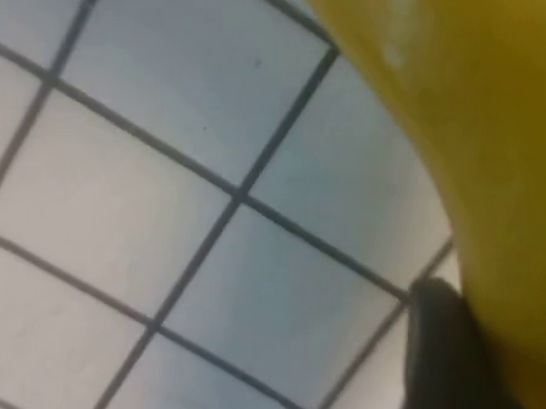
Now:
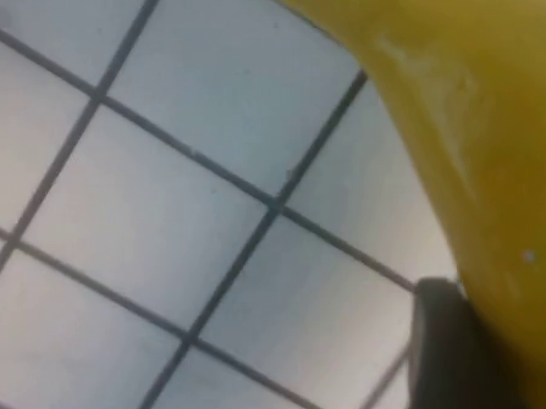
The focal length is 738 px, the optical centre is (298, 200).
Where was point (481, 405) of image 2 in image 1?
on the gripper
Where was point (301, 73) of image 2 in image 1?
out of view
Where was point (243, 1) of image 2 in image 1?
out of view
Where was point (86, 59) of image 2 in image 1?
out of view
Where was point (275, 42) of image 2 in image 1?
out of view
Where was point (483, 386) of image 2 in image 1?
on the gripper
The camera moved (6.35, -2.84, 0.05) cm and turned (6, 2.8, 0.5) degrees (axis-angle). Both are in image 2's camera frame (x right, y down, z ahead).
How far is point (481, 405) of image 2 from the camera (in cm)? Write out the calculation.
In image 1: it moves with the camera, so can't triangulate
Estimated depth ≈ 7.8 cm
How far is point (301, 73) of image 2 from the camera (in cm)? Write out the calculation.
In image 1: out of view, so can't triangulate
Estimated depth ≈ 17.9 cm
